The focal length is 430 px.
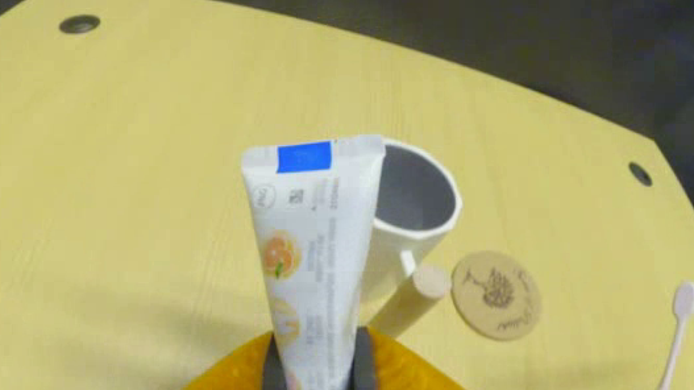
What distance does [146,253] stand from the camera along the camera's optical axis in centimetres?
28.3

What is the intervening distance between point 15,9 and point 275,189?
0.707 m

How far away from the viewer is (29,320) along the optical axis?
0.213 metres

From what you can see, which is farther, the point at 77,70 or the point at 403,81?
the point at 403,81

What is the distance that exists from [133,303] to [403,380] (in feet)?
0.701

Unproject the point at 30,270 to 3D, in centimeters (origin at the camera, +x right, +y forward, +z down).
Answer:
(-22.5, 23.7, 6.7)

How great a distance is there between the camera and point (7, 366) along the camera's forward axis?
184 millimetres

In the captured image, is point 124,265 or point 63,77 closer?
point 124,265

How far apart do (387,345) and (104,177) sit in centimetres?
29.2

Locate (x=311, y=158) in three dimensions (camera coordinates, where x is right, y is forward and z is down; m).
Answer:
(-0.008, 0.096, -0.009)

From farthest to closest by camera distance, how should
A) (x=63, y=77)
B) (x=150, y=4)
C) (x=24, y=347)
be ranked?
(x=150, y=4), (x=63, y=77), (x=24, y=347)

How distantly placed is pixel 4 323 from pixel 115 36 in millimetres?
442

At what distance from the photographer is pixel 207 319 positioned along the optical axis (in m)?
0.265

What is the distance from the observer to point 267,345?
0.131 metres

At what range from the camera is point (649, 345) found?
35.7cm

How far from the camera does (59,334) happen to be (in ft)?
0.713

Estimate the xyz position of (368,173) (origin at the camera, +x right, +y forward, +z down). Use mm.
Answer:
(5, 95, -6)

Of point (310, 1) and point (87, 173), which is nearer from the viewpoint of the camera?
point (87, 173)

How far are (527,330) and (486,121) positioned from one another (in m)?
0.342

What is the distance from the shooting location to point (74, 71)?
0.394 m

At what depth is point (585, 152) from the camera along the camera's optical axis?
1.986 feet

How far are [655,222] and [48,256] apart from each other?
76.0 cm

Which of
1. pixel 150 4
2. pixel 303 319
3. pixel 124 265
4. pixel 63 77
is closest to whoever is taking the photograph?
pixel 303 319
